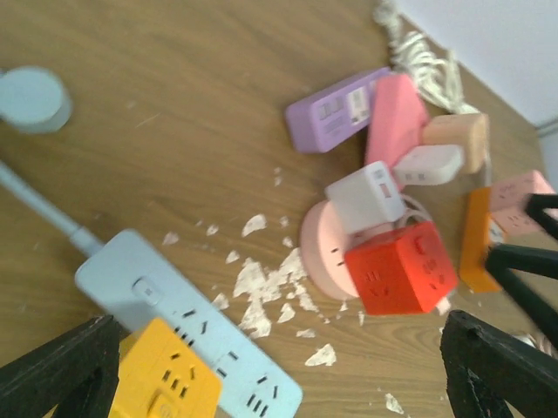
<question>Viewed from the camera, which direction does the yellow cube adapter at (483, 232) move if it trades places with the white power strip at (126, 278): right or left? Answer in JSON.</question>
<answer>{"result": "left"}</answer>
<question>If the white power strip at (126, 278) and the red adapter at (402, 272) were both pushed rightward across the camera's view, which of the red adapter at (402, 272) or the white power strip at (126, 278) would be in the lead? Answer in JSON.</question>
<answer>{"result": "the red adapter"}</answer>
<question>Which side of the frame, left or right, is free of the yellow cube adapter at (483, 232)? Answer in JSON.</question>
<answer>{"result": "left"}</answer>
